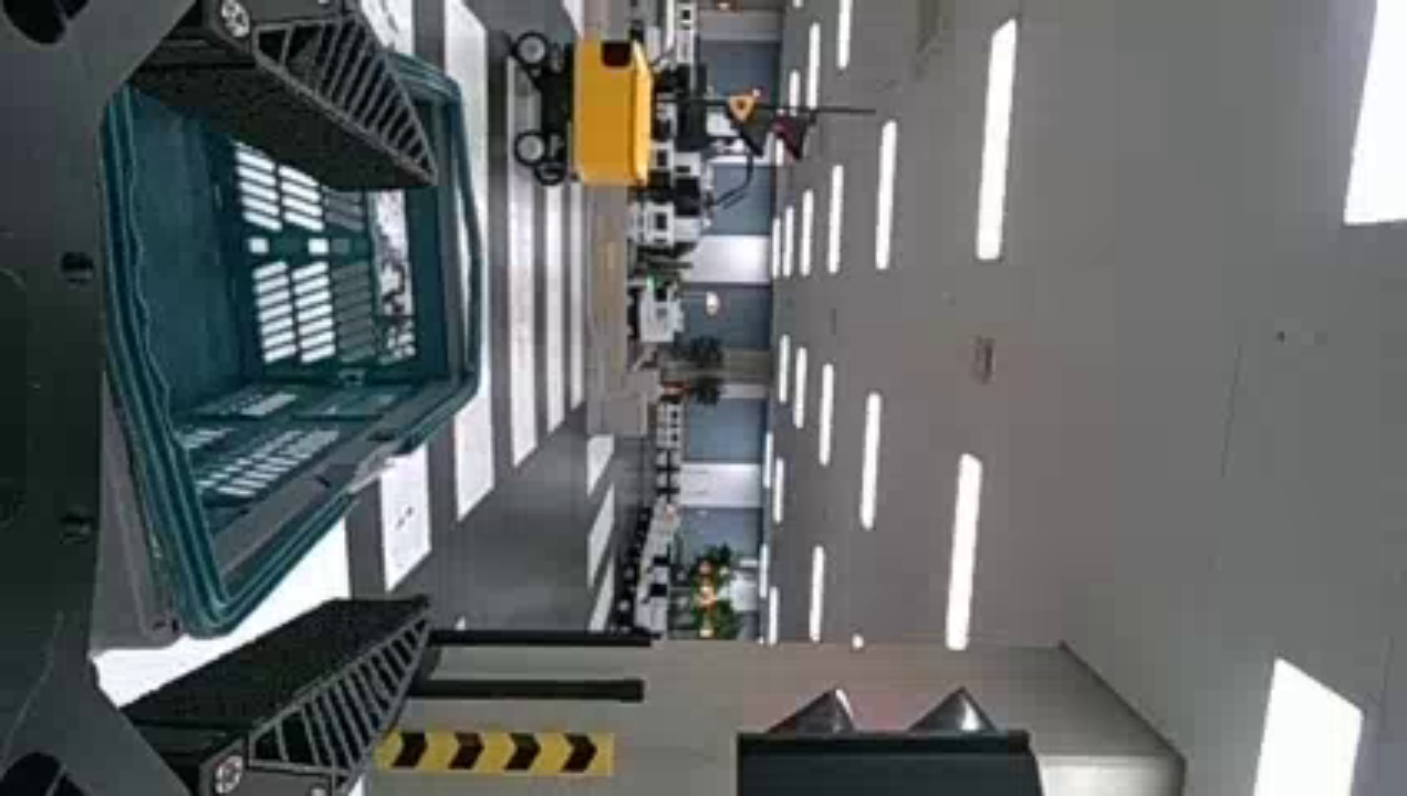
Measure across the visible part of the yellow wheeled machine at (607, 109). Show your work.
Actual size: about 60.9 cm
Endpoints: (542, 109), (652, 109)
Apparent size = 652 - 542 = 110 px
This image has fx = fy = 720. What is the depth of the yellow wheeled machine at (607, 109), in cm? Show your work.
Distance from the camera = focal length * actual size / apparent size = 720 * 60.9 / 110 = 398.6 cm
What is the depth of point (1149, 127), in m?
2.644
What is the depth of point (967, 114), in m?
4.484
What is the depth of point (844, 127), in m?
8.097
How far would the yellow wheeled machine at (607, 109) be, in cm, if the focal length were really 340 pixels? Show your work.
Distance from the camera = focal length * actual size / apparent size = 340 * 60.9 / 110 = 188.2 cm
